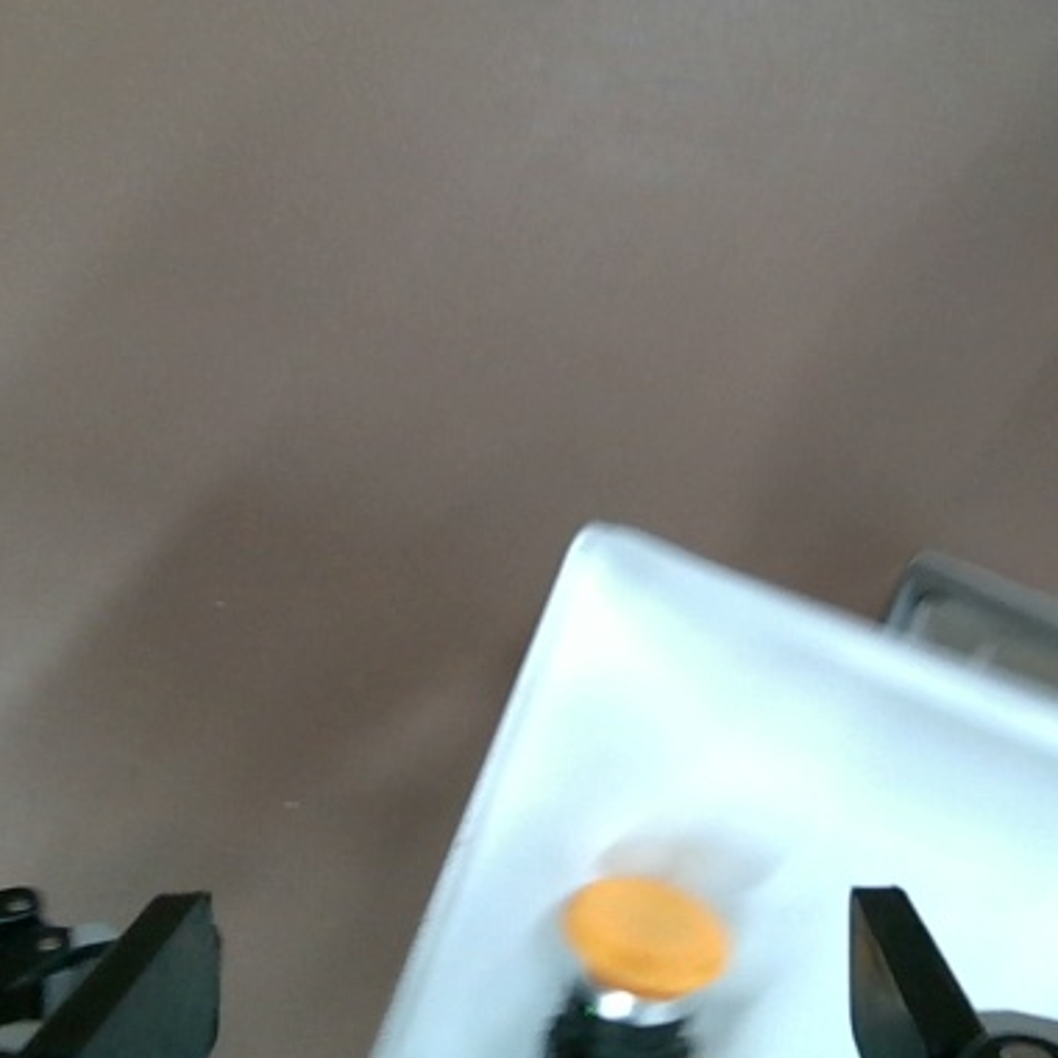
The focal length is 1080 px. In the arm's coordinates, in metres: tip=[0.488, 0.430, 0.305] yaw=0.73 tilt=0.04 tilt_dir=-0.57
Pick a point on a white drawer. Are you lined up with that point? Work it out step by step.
White drawer: at (819, 736)
Spot straight below the gripper: (548, 717)
Gap right in the image ≈ 0.063 m
Gap up in the image ≈ -0.006 m
Image right, in the arm's axes = (cos(yaw), sin(yaw)) = (cos(0.73), sin(0.73)) = (0.745, 0.667)
Image up, in the arm's axes = (-sin(yaw), cos(yaw)) = (-0.667, 0.745)
Move = gap right * image right + gap up * image up = 0.063 * (0.745, 0.667) + (-0.006) * (-0.667, 0.745) = (0.051, 0.038) m
Target = tip + move = (0.488, 0.430) + (0.051, 0.038) = (0.539, 0.468) m
Distance to move = sqrt(0.051^2 + 0.038^2) = 0.064 m
Lined up (within 0.02 m)? 0.064 >= 0.02, so no
